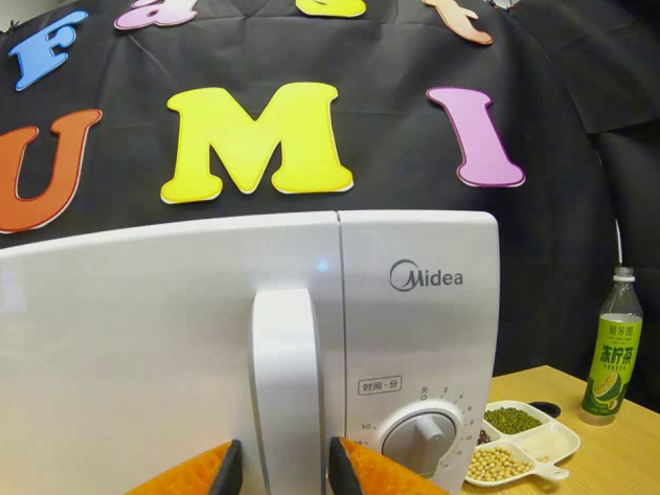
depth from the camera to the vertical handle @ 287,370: 9.1 centimetres
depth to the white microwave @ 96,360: 10.1 centimetres
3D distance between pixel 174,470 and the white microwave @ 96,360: 5.8 centimetres
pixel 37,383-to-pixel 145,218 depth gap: 41.7 centimetres
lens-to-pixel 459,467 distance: 12.1 centimetres
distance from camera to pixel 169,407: 10.5 centimetres
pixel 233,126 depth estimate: 57.4 centimetres
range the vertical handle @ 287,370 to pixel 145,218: 52.8 centimetres
